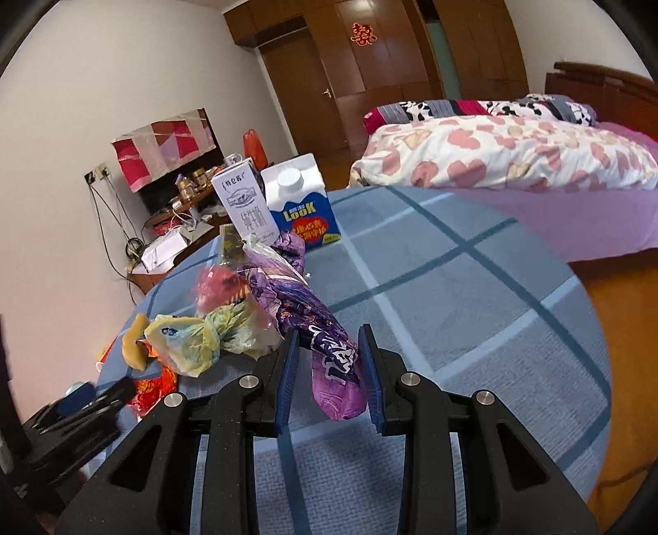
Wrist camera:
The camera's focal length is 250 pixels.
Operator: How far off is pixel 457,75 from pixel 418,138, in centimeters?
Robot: The distance is about 282.2 centimeters.
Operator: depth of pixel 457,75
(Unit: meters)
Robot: That's 2.135 meters.
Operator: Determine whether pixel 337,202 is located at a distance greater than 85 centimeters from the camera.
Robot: no
